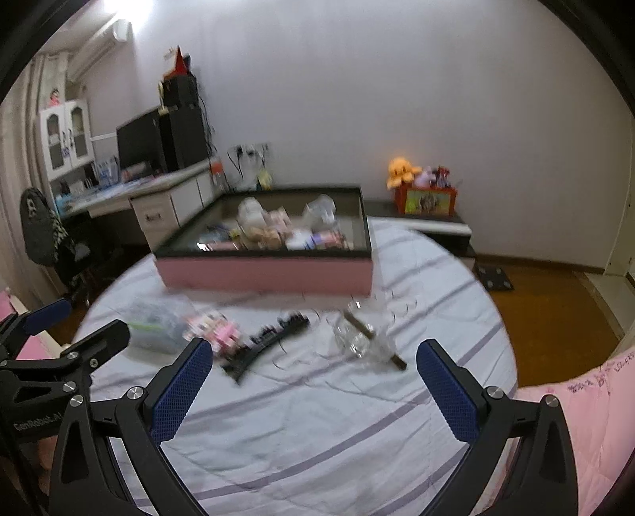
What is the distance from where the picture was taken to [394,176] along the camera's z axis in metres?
1.143

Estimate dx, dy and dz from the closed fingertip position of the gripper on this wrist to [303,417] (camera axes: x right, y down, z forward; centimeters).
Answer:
(-0.7, 6.8, 2.5)

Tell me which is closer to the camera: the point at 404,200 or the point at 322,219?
the point at 322,219

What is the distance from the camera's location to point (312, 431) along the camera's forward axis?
14.5cm

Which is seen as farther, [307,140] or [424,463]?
[307,140]

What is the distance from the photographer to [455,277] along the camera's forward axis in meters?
0.270

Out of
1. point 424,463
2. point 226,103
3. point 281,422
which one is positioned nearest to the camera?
point 424,463

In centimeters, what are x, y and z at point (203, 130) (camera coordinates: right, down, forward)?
(-64.4, -83.7, 116.8)

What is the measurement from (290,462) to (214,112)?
1.622m

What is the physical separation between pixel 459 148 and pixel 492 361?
1.391 m

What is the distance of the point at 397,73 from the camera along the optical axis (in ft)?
3.021

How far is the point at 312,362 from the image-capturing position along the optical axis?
0.640 feet

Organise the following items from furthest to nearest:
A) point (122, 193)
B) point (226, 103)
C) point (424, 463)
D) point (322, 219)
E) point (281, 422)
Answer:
point (226, 103)
point (122, 193)
point (322, 219)
point (281, 422)
point (424, 463)

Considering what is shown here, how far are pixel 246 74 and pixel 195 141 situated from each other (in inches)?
19.41

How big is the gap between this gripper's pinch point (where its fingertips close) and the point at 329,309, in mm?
119

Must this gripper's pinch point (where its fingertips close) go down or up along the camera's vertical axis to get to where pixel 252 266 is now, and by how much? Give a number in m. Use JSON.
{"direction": "up", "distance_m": 0.042}

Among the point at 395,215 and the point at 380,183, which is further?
the point at 380,183

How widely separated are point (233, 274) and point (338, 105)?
123.5cm

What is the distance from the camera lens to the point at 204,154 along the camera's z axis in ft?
4.049

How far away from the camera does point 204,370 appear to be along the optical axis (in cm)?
9.7

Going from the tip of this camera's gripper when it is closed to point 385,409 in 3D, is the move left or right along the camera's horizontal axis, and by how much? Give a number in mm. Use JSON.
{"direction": "right", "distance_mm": 52}

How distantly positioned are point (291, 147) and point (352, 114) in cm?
39.5

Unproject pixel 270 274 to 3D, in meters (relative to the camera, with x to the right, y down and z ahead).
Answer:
(-0.045, 0.002, 0.261)

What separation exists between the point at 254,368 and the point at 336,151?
4.280 ft

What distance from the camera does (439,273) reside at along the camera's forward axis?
0.279 m

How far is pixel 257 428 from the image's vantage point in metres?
0.148

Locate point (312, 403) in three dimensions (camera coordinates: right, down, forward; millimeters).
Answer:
(0, 97, 164)
